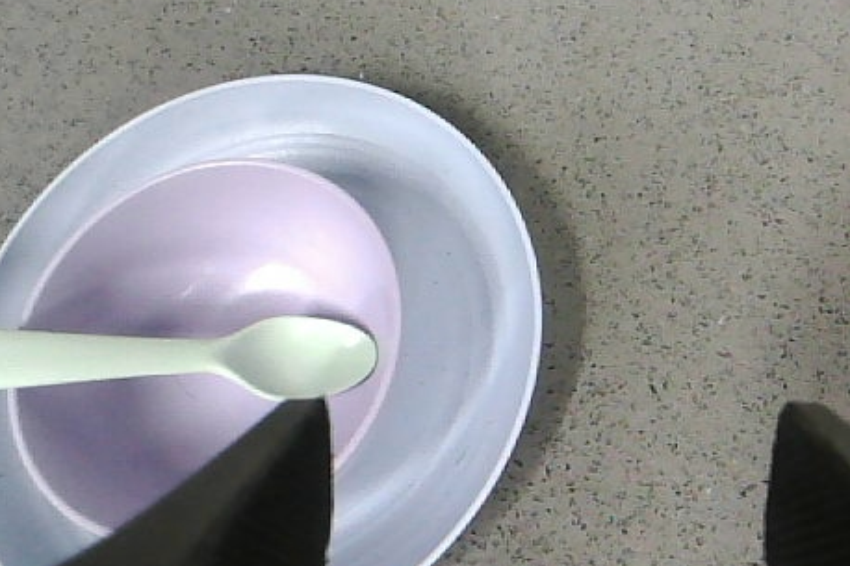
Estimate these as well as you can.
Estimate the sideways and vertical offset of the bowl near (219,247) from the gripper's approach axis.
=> To center the bowl near (219,247) on the tool axis, the gripper moves 0.128 m to the left and 0.060 m down.
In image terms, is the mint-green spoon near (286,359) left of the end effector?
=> Yes.
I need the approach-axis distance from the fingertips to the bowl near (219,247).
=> Approx. 0.233 m.
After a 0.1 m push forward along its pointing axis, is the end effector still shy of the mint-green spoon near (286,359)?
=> Yes.
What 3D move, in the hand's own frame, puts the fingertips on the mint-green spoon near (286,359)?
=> It's 0.097 m to the left, 0.091 m down and 0.199 m forward in the gripper's frame.
